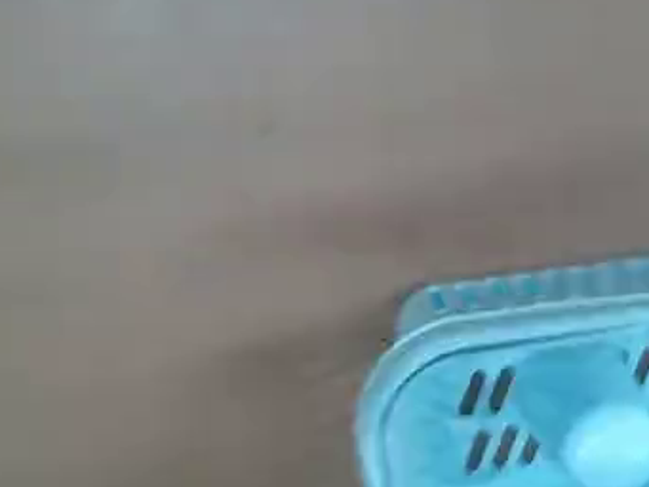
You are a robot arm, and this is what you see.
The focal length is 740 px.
(1) Would the blue IKEA cup at (x=608, y=434) be farther from the viewpoint than the surface at (x=145, y=307)? Answer in JSON.
Solution: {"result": false}
(2) 80 centimetres — is the surface at (x=193, y=225) closer than that to the camera? Answer in JSON.
Solution: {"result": true}
(3) How far does the camera sit from the surface at (x=375, y=326), in centimetres? Answer in JSON.
Solution: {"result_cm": 45.1}
(4) How much farther off is the surface at (x=423, y=46) than the surface at (x=490, y=341), in centimetres? Answer in JSON.
Solution: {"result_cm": 12.3}
(5) Determine whether the surface at (x=642, y=149) is positioned at a distance of less than 20 centimetres from the camera. Answer in JSON.
Solution: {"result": false}
